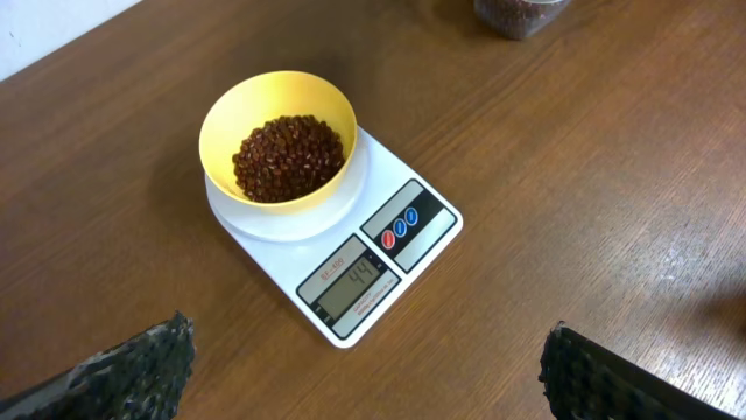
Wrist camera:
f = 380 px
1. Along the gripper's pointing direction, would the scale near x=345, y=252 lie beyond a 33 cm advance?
No
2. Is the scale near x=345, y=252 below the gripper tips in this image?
No
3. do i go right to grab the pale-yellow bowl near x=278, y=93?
No
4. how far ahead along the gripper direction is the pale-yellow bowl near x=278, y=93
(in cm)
Approximately 25.4 cm
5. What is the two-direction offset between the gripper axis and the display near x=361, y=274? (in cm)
0.9 cm left, 11.0 cm down
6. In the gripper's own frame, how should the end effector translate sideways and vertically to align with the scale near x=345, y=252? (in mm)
23 mm left, 97 mm down
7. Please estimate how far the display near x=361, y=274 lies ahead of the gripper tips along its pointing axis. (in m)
Approximately 0.184 m
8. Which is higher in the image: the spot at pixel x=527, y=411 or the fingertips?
The fingertips
